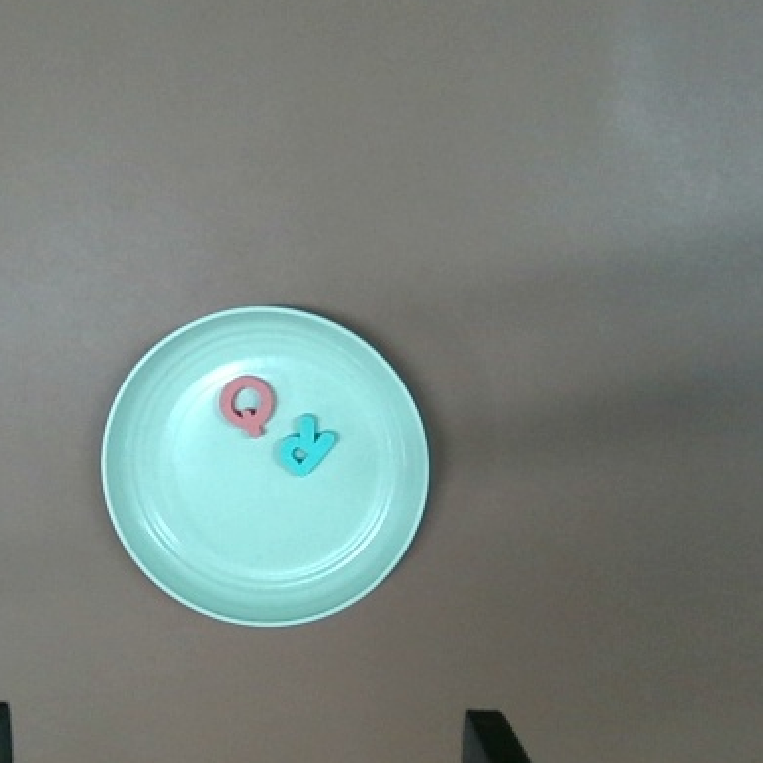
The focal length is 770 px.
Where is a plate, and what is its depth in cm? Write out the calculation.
Location: (265, 459)
Edge pixels: (150, 351), (380, 582)
Apparent size = √((380 - 150)² + (582 - 351)²) = 326 px
Real size ≈ 19.9 cm
Distance = focal length · real size / apparent size = 770 · 19.9 / 326 = 47.0 cm
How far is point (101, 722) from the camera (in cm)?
53.6
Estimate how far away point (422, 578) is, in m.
0.502
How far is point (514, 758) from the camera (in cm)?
12.8
